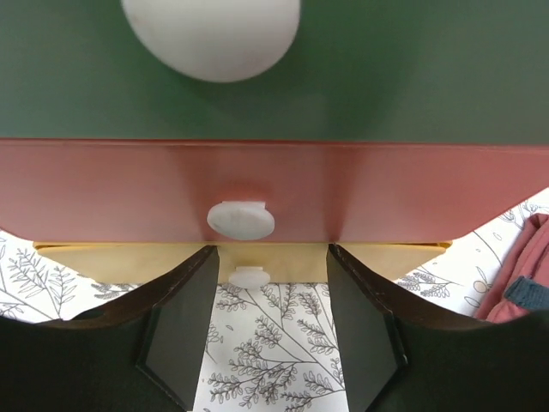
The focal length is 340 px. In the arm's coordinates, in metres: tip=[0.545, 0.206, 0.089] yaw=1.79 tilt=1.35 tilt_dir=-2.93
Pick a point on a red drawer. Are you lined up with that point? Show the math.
Red drawer: pixel (386, 190)
Going straight down, the gripper lands at: (271, 253)
Error right in the picture ~ 0.036 m
Error up in the picture ~ 0.004 m
Picture right, in the arm's axes = (cos(yaw), sin(yaw)) = (cos(1.79), sin(1.79)) = (-0.217, 0.976)
Picture up, in the arm's axes = (-sin(yaw), cos(yaw)) = (-0.976, -0.217)
Move = error right * picture right + error up * picture up = 0.036 * (-0.217, 0.976) + 0.004 * (-0.976, -0.217) = (-0.012, 0.034) m
Goal = tip + move = (0.545, 0.206) + (-0.012, 0.034) = (0.533, 0.240) m
Distance to move = sqrt((-0.012)**2 + 0.034**2) = 0.036 m
Lined up (within 0.02 m)? 0.036 >= 0.02, so no
